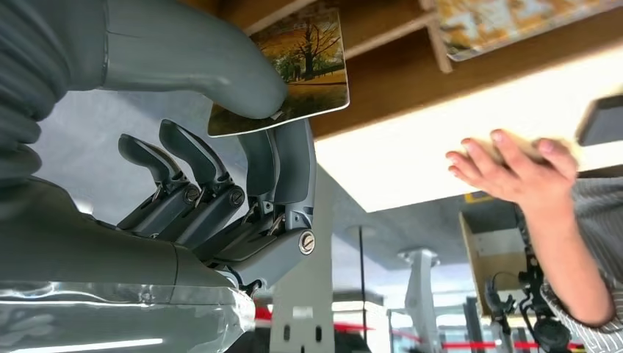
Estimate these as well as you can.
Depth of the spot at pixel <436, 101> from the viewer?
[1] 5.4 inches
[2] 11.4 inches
[1] 5.4 inches
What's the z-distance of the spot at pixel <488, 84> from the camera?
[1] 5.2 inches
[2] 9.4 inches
[1] 5.2 inches
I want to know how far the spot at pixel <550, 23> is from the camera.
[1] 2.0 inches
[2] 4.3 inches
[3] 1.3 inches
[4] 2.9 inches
[2] 4.3 inches
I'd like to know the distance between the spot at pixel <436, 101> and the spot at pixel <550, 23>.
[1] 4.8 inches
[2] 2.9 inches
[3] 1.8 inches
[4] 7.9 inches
[3] 1.8 inches
